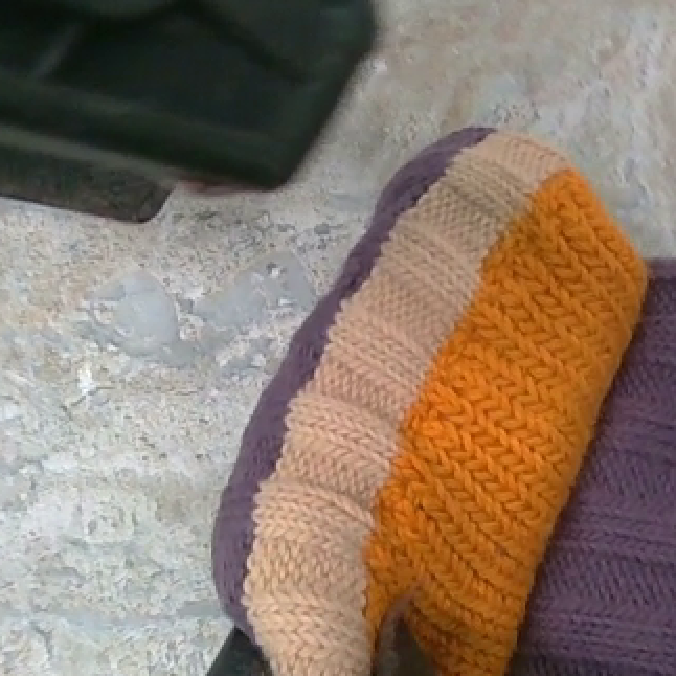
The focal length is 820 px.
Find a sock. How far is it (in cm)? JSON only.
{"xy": [417, 434], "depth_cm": 8.9}
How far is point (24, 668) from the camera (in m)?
0.129
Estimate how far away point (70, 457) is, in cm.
14.5
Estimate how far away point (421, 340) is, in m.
0.091
